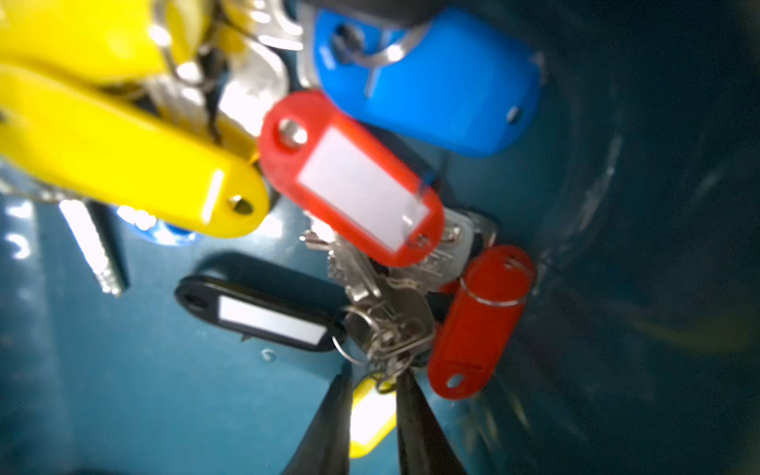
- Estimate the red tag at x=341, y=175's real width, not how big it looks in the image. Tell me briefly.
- Somewhere near 0.8in.
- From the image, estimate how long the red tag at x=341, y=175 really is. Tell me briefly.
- I make the red tag at x=341, y=175 about 1.8in.
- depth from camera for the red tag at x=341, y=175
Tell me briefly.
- Depth: 2.2in.
